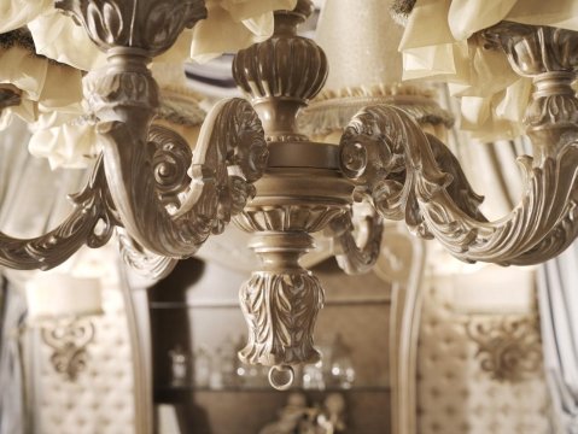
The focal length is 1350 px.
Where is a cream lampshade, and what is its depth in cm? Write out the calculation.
Position in the image: (62, 297)
Edges: (27, 298), (99, 295)
Span in the image = √((99 − 27)² + (298 − 295)²) = 72 px
Actual span ≈ 26.0 cm
Distance = focal length × actual span ÷ span in the image = 1350 × 26.0 ÷ 72 = 487.5 cm
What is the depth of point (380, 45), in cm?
269.9
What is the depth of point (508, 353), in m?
4.603
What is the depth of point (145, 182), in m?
2.216
